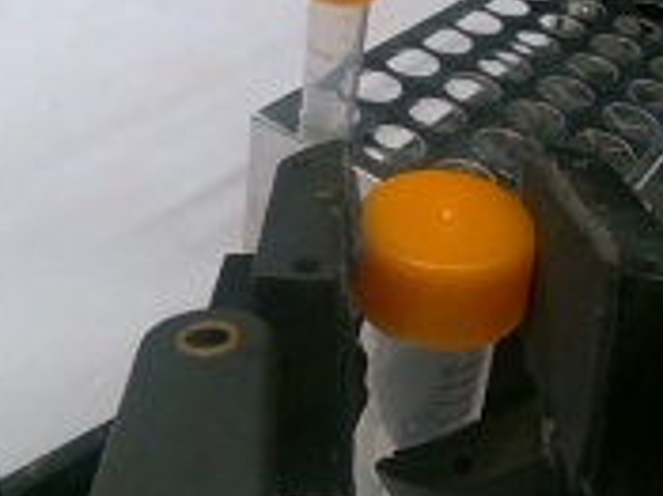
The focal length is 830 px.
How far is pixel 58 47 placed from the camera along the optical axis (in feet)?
1.299

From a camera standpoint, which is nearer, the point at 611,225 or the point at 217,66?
the point at 611,225

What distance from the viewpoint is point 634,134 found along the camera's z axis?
25.7 cm

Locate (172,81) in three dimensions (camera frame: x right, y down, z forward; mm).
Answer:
(-75, -79, 386)

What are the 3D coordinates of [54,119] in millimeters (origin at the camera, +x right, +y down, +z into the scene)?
(-118, -56, 353)

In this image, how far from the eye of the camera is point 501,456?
0.347ft

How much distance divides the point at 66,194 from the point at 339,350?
0.263 m

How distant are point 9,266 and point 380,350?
0.217 m

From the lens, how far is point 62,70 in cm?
38.1

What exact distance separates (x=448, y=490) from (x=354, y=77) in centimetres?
15.0

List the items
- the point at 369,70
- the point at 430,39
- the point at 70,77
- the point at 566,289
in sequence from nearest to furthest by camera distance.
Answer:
the point at 566,289
the point at 369,70
the point at 430,39
the point at 70,77

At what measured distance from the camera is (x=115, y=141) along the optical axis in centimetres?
34.6

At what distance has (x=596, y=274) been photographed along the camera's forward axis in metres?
0.078

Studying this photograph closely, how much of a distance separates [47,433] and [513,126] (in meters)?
0.165

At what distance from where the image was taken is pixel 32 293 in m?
0.278

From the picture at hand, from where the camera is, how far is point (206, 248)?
30.5 centimetres

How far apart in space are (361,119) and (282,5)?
0.765ft

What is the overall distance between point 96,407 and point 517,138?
0.490 feet

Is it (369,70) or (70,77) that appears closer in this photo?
(369,70)

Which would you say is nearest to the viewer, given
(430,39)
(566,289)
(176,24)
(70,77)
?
(566,289)

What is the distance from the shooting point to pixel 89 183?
0.324m

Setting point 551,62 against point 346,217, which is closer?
point 346,217

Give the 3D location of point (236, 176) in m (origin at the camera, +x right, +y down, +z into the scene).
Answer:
(-0.039, -0.030, 0.338)
